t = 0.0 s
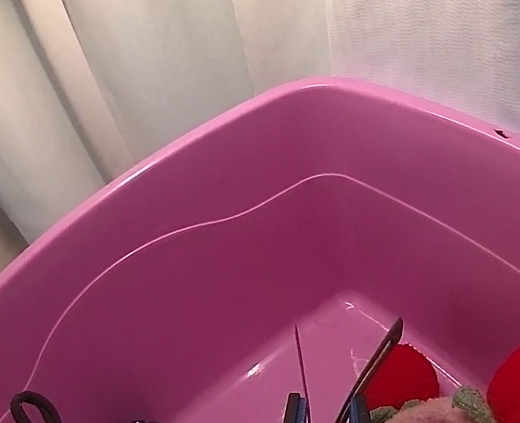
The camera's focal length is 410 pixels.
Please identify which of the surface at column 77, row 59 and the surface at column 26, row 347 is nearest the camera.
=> Closer: the surface at column 26, row 347
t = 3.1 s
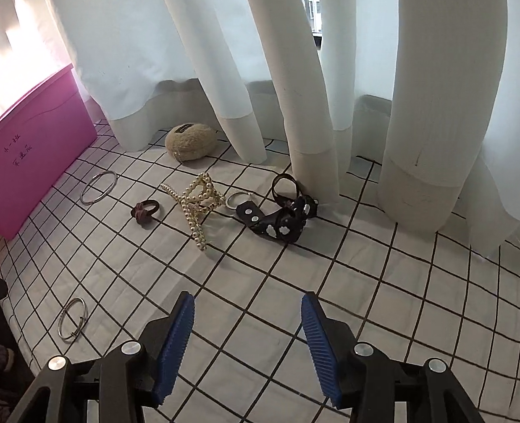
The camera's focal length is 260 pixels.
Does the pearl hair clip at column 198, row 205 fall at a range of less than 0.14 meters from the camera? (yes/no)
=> No
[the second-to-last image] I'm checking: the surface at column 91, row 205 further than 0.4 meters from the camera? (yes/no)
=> No
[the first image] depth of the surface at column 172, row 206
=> 0.241 meters, roughly.
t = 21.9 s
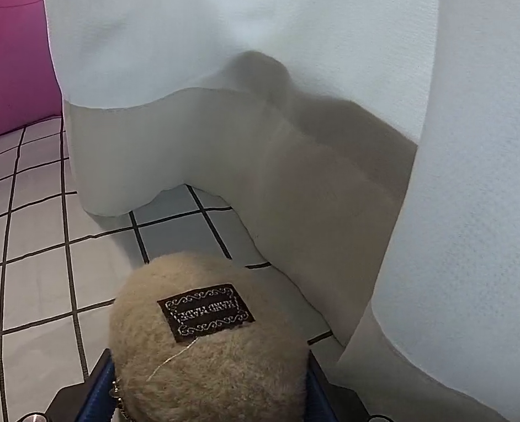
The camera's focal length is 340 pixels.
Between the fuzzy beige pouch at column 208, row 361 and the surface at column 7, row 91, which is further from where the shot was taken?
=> The surface at column 7, row 91 is further.
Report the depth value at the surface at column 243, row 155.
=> Depth: 0.182 meters.
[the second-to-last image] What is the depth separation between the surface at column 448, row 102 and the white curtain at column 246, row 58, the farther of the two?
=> About 0.149 meters further away.
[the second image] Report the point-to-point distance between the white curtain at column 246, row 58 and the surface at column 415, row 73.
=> Best guess: 0.211 meters.
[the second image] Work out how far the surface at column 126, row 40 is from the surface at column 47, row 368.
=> Approximately 0.422 meters.
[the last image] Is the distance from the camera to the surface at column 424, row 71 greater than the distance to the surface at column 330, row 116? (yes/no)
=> No
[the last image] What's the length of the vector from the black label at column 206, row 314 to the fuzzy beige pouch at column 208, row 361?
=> Close to 0.016 meters.
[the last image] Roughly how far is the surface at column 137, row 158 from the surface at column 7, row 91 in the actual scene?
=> The distance is about 0.192 meters.
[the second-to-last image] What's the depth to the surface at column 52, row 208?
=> Approximately 0.351 meters.
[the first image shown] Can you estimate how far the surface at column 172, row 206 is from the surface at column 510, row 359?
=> Just about 0.196 meters.
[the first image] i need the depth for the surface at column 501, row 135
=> The surface at column 501, row 135 sits about 0.162 meters away.
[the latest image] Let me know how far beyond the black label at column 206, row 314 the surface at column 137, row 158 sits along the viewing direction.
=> The surface at column 137, row 158 is 0.067 meters farther back.
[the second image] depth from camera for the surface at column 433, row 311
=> 0.184 meters, roughly.
